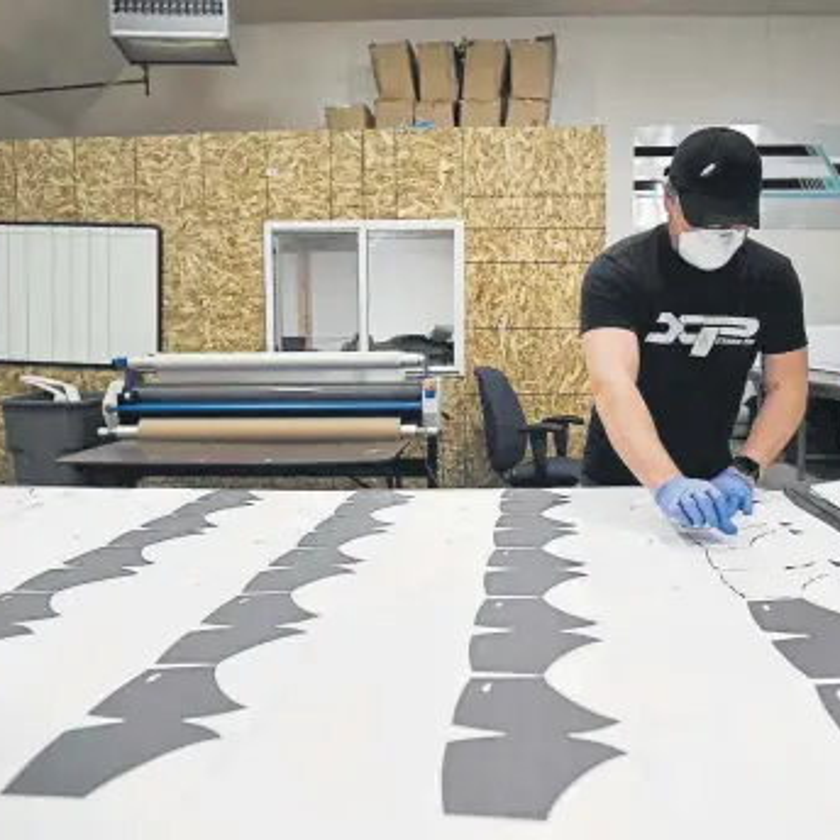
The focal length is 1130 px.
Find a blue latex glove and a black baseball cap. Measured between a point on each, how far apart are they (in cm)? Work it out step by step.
Blue latex glove: at (694, 504), depth ≈ 214.1 cm
Black baseball cap: at (719, 179), depth ≈ 242.1 cm
Offset in the image plane ≈ 68.4 cm
Depth offset = 242.1 - 214.1 = 28.0 cm
Straight-line distance = sqrt(offset in the image plane^2 + depth offset^2) = sqrt(68.4^2 + 28.0^2) = 73.9 cm
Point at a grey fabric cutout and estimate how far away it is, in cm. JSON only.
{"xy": [101, 755], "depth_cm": 139.2}
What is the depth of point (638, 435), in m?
2.42
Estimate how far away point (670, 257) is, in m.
2.67
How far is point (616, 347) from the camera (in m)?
2.58
